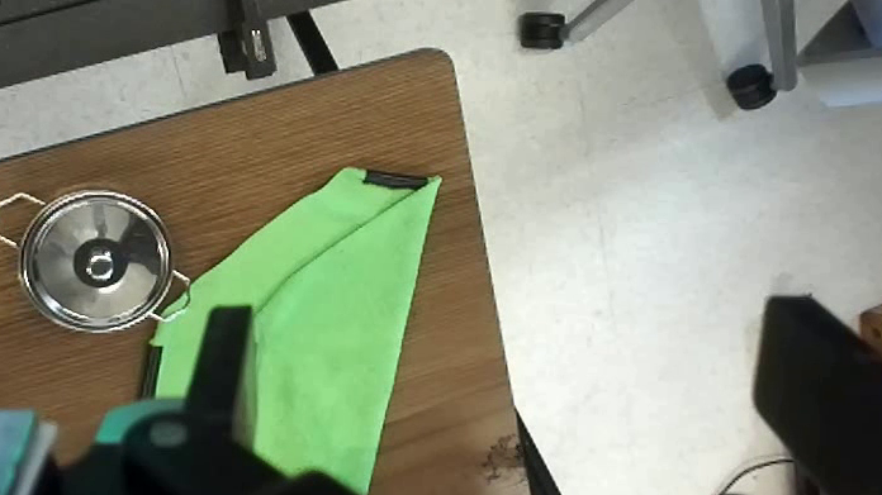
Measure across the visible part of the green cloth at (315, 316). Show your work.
Real span ≈ 16.2 cm
Opposite edges: (192, 287), (401, 336)
Apparent span = √((401 - 192)² + (336 - 287)²) = 215 px
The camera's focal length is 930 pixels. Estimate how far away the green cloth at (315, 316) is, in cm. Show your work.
Distance from the camera = focal length · real span / apparent span = 930 · 16.2 / 215 = 70.1 cm
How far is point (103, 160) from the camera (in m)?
0.643
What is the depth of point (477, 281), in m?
0.720
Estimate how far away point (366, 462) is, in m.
0.723
